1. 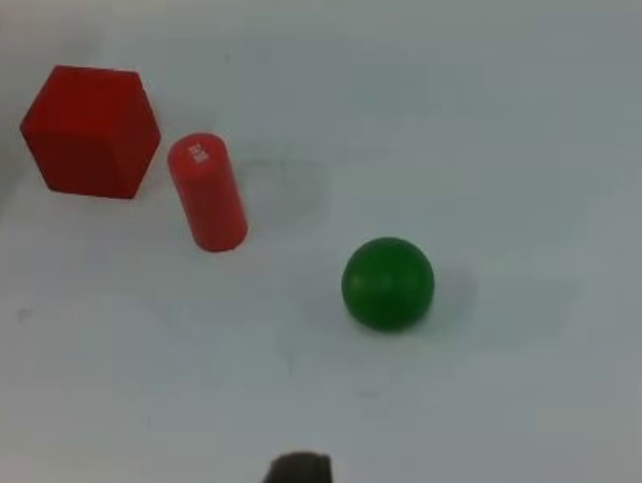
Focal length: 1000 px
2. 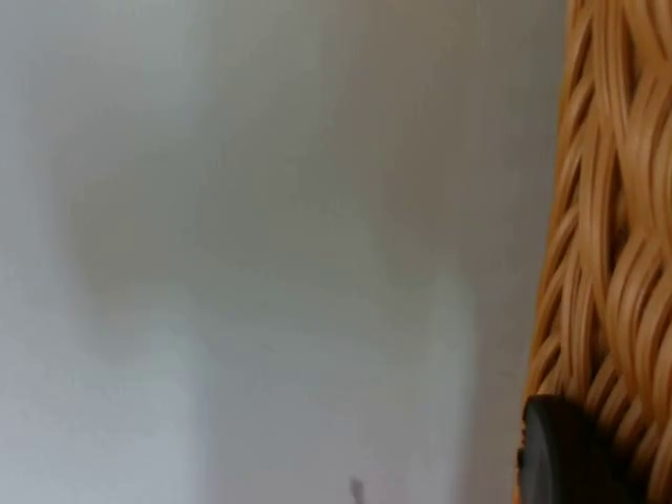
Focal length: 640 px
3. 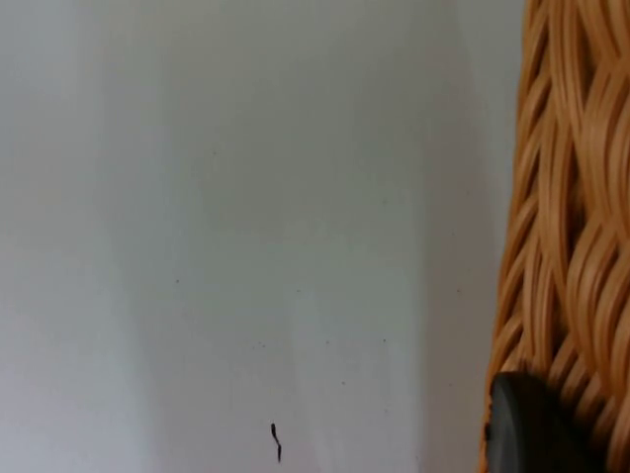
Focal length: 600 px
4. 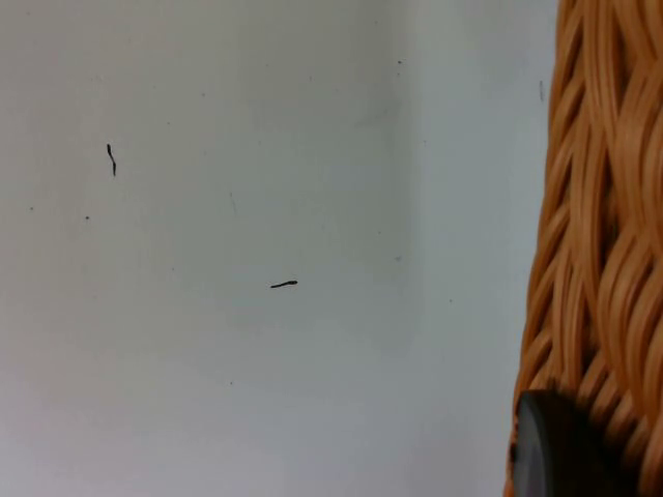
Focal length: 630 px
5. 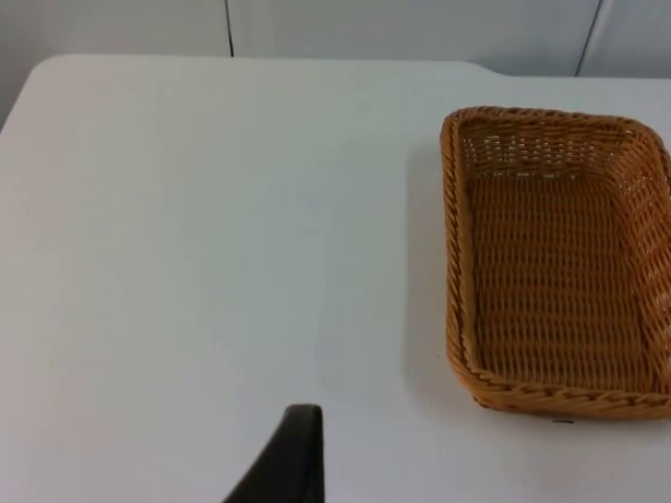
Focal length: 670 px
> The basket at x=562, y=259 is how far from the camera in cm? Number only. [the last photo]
56.0
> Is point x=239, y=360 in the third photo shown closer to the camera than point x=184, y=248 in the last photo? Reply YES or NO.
YES
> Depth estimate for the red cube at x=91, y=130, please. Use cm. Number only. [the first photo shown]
51.4
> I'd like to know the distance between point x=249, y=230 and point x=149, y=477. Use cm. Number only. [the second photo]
5.7
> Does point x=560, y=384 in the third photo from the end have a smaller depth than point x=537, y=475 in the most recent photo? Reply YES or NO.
YES
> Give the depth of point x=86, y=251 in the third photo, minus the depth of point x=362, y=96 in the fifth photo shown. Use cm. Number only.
-54.9
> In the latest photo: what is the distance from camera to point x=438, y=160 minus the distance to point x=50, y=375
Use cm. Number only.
16.3
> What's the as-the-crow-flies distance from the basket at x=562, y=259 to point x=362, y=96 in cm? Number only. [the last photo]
28.8
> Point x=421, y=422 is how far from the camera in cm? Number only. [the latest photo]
46.9
